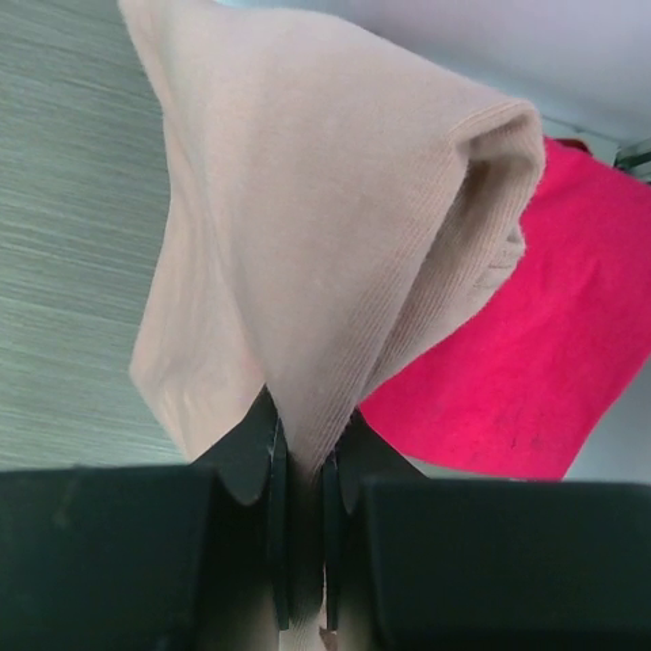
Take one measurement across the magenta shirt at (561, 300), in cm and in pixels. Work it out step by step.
Real size ≈ 20.4 cm
Endpoints: (446, 467), (642, 184)
Size in the image = √((642 − 446)² + (467 − 184)²) = 344 px
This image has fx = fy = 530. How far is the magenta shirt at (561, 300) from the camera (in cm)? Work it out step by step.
Depth = focal length × real size ÷ size in the image = 530 × 20.4 ÷ 344 = 31.4 cm
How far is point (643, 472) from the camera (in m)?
0.339
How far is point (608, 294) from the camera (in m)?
0.300
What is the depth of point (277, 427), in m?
0.102
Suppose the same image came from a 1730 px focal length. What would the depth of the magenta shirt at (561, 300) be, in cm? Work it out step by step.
Depth = focal length × real size ÷ size in the image = 1730 × 20.4 ÷ 344 = 102.6 cm
